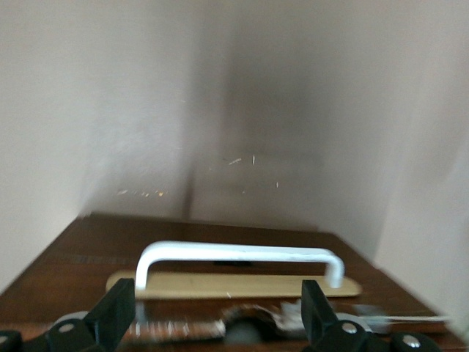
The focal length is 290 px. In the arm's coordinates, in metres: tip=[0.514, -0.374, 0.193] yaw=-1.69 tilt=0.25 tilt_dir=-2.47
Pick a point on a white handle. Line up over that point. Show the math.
White handle: pixel (238, 258)
Going straight down, the gripper lands at: (210, 243)
Offset right in the image ≈ 0.021 m
Offset up in the image ≈ -0.014 m
Image right, in the arm's axes = (cos(yaw), sin(yaw)) = (cos(-1.69), sin(-1.69)) = (-0.119, -0.993)
Image up, in the arm's axes = (-sin(yaw), cos(yaw)) = (0.993, -0.119)
Move = offset right × image right + offset up × image up = 0.021 × (-0.119, -0.993) + (-0.014) × (0.993, -0.119) = (-0.016, -0.019) m
New position = tip + move = (0.514, -0.374) + (-0.016, -0.019) = (0.498, -0.393) m
Length of the move = √((-0.016)² + (-0.019)²) = 0.025 m
Already lined up (within 0.02 m)? 0.025 ≥ 0.02, so no
